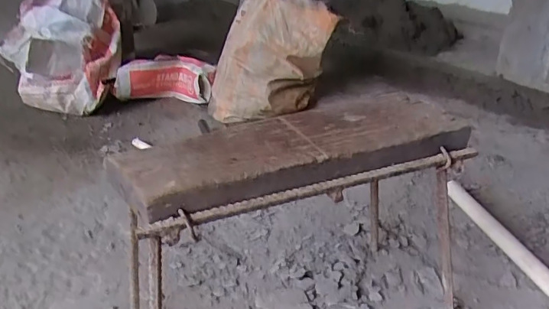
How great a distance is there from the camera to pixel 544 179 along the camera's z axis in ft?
3.465

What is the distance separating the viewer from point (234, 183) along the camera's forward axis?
45.3 cm

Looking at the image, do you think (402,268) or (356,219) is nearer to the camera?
(402,268)

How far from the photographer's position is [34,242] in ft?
2.829

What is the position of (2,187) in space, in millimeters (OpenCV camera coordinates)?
(-602, 74, 1029)

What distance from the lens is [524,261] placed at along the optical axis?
769 millimetres

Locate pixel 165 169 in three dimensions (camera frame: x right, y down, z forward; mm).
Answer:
(-107, 15, 457)

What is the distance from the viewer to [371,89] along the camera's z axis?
5.081ft

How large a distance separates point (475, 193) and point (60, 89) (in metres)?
1.128

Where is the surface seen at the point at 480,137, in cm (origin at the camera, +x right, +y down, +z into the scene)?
(58.2, -4.9, 131.2)

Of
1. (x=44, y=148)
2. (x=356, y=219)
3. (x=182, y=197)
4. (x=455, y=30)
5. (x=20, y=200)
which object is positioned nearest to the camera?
(x=182, y=197)

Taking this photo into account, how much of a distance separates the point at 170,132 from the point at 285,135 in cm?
85.6

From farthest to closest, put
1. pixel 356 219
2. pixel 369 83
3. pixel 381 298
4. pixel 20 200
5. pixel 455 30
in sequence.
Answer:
pixel 455 30 → pixel 369 83 → pixel 20 200 → pixel 356 219 → pixel 381 298

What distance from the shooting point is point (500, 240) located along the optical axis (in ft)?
2.743

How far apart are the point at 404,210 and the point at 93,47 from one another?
3.269 ft

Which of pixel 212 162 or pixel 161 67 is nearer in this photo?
pixel 212 162

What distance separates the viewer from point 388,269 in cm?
78.1

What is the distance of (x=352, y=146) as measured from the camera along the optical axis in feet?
1.661

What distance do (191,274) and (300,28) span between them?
76.4 cm

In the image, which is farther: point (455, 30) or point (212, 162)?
point (455, 30)

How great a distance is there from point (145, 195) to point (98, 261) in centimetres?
44.8

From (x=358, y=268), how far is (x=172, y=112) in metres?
0.872

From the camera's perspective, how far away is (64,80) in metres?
1.336
